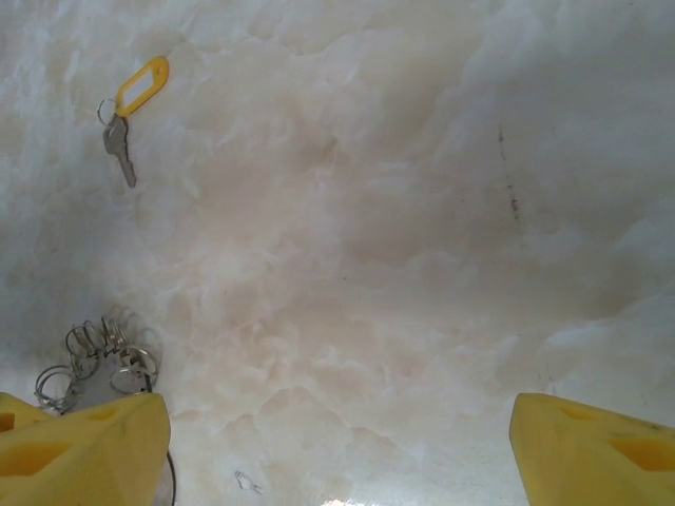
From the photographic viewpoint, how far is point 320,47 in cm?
18.5

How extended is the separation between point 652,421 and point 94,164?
319mm

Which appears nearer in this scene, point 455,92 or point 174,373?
point 455,92

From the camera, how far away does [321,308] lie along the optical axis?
0.572 feet

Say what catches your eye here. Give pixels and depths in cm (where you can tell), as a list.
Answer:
- keyring (101, 358)
- keys (122, 148): 26.1 cm

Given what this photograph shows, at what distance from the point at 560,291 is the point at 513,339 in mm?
21

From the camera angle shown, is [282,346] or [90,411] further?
[282,346]

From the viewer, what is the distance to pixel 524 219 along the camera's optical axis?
5.34 inches

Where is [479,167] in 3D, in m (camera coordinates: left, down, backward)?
(-0.049, -0.032, -0.145)

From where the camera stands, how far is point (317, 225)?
0.586 ft

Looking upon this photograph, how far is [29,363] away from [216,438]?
201mm

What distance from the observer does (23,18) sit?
354 mm

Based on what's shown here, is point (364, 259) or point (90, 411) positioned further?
point (364, 259)

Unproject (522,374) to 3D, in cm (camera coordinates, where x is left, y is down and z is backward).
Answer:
(-5.9, 3.8, -13.3)

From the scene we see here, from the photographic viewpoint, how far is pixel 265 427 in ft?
0.61

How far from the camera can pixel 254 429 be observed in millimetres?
188

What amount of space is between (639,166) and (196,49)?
0.22 meters

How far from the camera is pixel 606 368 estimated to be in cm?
12.1
